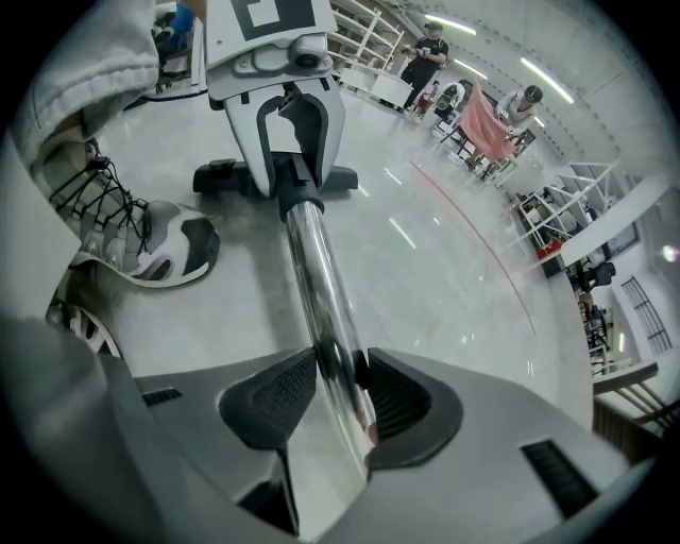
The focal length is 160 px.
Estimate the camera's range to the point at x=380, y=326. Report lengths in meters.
0.194 meters
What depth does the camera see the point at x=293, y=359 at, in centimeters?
9.1 centimeters
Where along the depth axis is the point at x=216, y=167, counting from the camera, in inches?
6.3 inches
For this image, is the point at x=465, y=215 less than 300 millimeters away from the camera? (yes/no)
no
